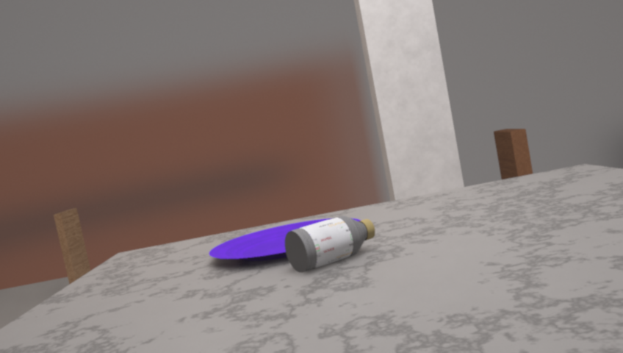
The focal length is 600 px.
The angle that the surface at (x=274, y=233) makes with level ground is 16°.
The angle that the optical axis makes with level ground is 4°.
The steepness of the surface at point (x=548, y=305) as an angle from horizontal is 0°.
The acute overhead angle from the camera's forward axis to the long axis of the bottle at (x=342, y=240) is 59°.
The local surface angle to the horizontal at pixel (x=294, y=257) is 90°.
